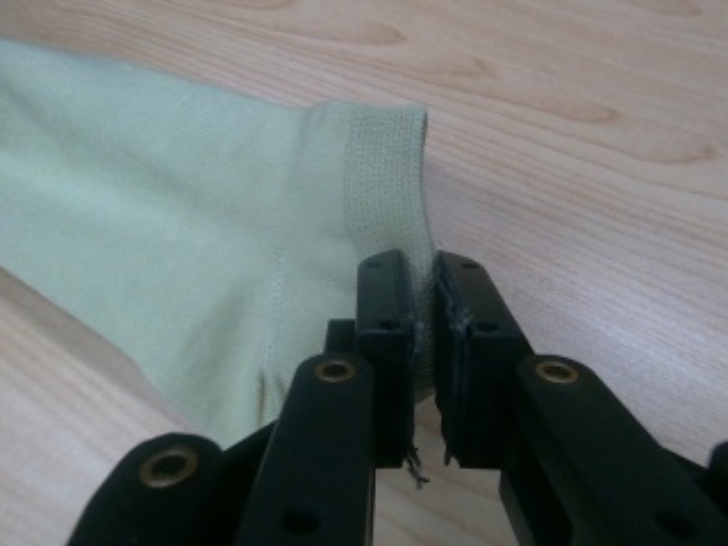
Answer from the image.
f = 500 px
From where the picture was taken, the spot at [619, 378] is about 14 centimeters away.
From where the picture was taken, the spot at [356, 119] is about 12 centimeters away.
From where the picture was taken, the spot at [35, 292] is about 17 centimeters away.
From where the picture was taken, the spot at [269, 522] is about 5 centimeters away.
From where the picture was taken, the spot at [672, 208] is about 16 centimeters away.
From where the picture was taken, the spot at [162, 267] is about 15 centimeters away.
